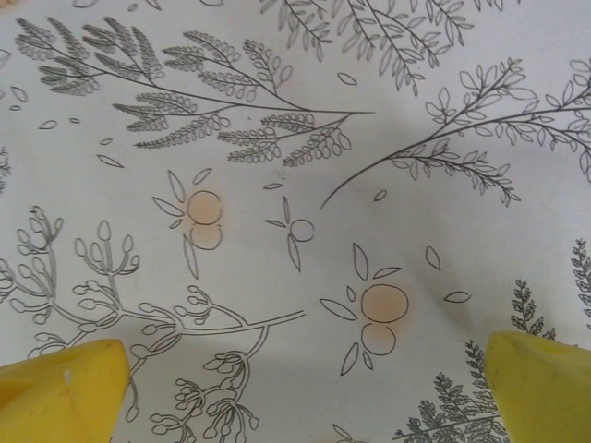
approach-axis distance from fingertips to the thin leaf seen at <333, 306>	0.4 inches
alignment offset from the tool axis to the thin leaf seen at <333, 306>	right: 0.3 inches, up: 0.2 inches
